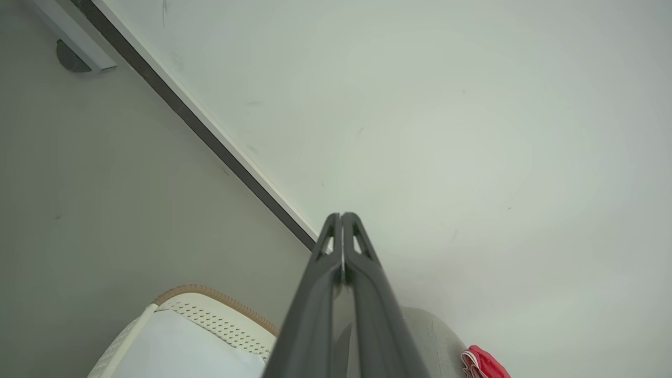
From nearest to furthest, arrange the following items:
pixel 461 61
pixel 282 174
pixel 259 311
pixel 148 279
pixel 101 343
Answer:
pixel 101 343, pixel 148 279, pixel 461 61, pixel 259 311, pixel 282 174

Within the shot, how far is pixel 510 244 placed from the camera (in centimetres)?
74.9

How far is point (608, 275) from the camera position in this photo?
29.95 inches

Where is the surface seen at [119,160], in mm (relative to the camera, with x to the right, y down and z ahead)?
(-430, -80, 490)

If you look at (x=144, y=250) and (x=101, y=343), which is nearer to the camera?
(x=101, y=343)

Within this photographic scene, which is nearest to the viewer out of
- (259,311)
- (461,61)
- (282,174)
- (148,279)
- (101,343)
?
(101,343)

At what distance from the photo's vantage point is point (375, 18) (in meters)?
0.491

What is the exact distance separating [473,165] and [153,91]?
81.9 centimetres

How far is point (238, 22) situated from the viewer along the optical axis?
1.720 ft

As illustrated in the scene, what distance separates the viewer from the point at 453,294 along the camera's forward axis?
0.903 m

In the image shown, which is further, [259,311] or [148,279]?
[259,311]

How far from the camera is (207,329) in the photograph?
443mm

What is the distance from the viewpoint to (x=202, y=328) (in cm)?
43.7

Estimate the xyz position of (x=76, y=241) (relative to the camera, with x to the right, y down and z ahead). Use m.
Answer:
(-0.408, 0.065, 0.382)

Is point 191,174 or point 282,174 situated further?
point 282,174

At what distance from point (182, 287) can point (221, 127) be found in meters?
0.455

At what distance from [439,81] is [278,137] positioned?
39.9cm

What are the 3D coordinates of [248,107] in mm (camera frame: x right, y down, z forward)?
(-217, -231, 625)

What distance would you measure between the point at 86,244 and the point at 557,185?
0.995 meters

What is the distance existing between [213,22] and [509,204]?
2.749 ft

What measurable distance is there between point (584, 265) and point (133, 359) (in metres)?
1.127

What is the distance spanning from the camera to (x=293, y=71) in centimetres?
56.5

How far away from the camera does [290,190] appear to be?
0.747m
